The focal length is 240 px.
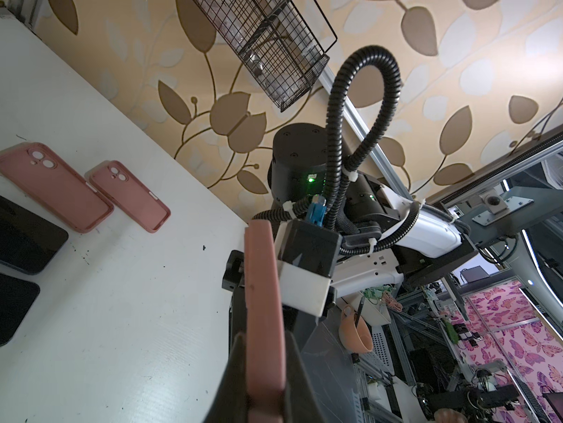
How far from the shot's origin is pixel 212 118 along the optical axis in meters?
0.62

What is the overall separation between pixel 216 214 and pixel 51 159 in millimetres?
349

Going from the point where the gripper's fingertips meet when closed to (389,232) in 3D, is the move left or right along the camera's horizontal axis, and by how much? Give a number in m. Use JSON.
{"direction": "right", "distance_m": 0.136}

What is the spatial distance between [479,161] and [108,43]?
38.41 inches

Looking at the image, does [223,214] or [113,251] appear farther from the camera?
[223,214]

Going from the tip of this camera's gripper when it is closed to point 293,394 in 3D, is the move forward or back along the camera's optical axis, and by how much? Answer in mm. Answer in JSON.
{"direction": "back", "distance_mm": 31}

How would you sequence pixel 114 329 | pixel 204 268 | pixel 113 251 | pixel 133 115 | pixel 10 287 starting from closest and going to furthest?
1. pixel 10 287
2. pixel 114 329
3. pixel 113 251
4. pixel 204 268
5. pixel 133 115

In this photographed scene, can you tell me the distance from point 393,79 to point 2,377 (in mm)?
440

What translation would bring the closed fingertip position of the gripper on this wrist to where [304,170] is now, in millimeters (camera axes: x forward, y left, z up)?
(99, -26, 82)

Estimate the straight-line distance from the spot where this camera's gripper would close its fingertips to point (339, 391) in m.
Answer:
0.74

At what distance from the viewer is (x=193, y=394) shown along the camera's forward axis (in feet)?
1.23

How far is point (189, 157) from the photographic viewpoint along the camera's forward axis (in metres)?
0.68

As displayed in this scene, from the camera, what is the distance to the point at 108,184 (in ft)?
1.39

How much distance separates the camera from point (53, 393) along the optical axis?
254 millimetres

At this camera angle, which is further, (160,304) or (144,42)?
(144,42)

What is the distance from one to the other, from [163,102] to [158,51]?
10.6 cm

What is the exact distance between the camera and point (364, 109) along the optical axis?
59.6cm

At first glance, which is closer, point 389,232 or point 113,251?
point 389,232

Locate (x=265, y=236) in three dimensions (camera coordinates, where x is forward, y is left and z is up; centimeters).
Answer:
(9.7, 0.7, -1.0)

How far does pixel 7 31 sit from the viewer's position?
0.41 metres

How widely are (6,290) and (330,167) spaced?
389 mm

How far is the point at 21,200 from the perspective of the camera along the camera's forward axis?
312 millimetres

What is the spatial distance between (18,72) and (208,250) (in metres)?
0.47

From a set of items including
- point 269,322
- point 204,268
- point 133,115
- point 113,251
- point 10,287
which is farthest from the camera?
point 133,115

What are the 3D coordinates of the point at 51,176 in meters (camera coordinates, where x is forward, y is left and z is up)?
(0.353, 0.371, 0.052)

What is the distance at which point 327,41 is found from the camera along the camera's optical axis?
509 mm

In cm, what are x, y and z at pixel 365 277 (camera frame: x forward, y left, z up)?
(45.2, -15.4, -11.5)
